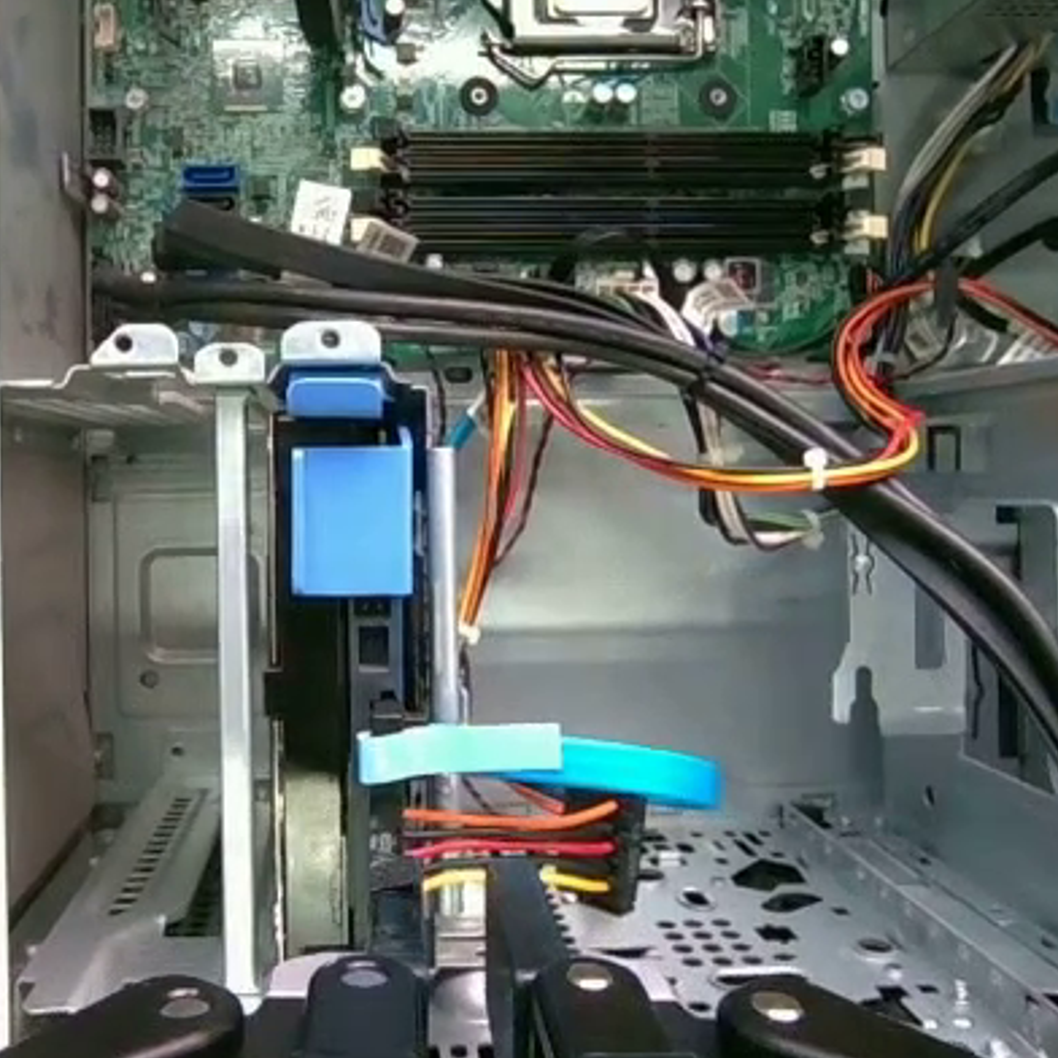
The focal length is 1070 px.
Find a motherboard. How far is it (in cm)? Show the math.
Pixel: (533, 49)
Opposite edges: (90, 87), (873, 87)
Apparent size = 873 − 90 = 783 px
Real size ≈ 24.4 cm
Distance = focal length × real size / apparent size = 1070 × 24.4 / 783 = 33.3 cm
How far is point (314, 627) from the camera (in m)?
0.19
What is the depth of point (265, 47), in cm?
32.7
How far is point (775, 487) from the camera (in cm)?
24.8
